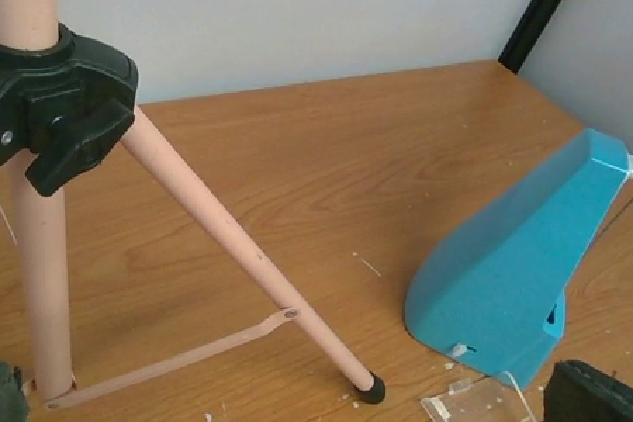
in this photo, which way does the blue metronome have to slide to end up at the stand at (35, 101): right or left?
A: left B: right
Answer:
A
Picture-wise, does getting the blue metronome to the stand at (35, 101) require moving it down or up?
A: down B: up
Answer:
B
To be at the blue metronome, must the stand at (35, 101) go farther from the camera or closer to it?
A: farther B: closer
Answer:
A
